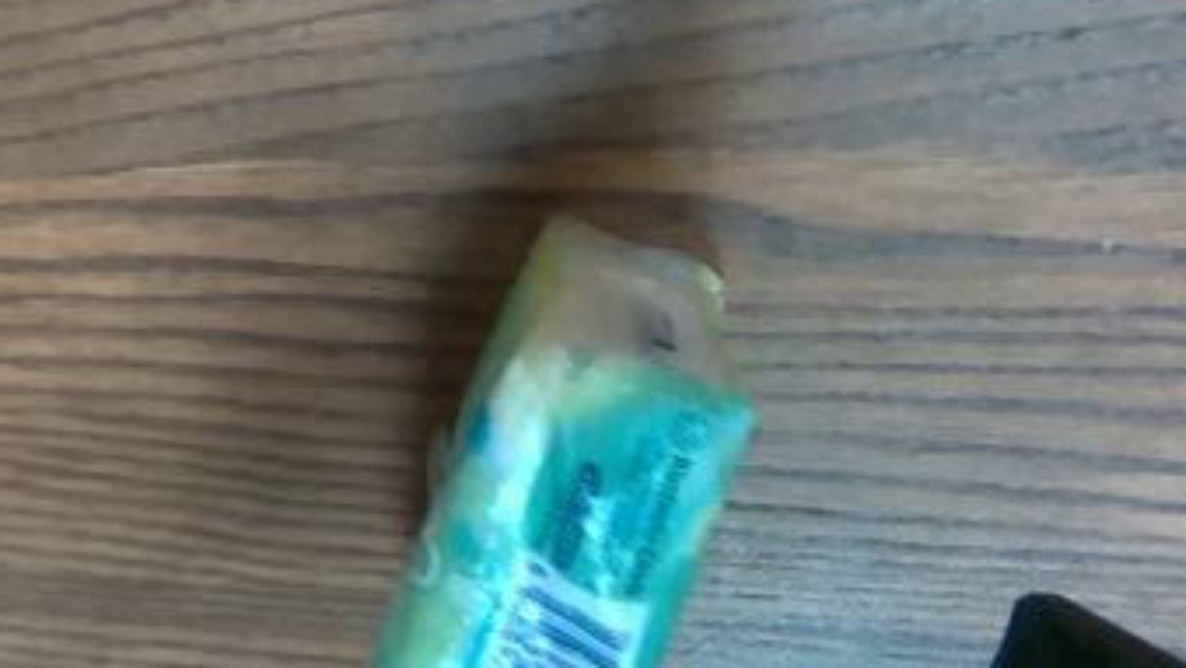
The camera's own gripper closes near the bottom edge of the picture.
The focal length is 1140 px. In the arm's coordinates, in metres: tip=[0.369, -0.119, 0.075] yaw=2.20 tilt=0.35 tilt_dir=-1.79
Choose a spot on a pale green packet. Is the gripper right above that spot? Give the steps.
Pale green packet: pixel (603, 431)
Where the gripper would land: (488, 493)
Offset right in the picture ≈ 0.012 m
Offset up in the picture ≈ 0.008 m
Picture right, in the arm's axes = (cos(yaw), sin(yaw)) = (cos(2.20), sin(2.20)) = (-0.589, 0.808)
Picture up, in the arm's axes = (-sin(yaw), cos(yaw)) = (-0.808, -0.589)
Move = offset right × picture right + offset up × picture up = 0.012 × (-0.589, 0.808) + 0.008 × (-0.808, -0.589) = (-0.014, 0.005) m
Target = tip + move = (0.369, -0.119) + (-0.014, 0.005) = (0.355, -0.114) m
Distance to move = √((-0.014)² + 0.005²) = 0.015 m
Lined up (within 0.02 m)? 0.015 < 0.02, so yes
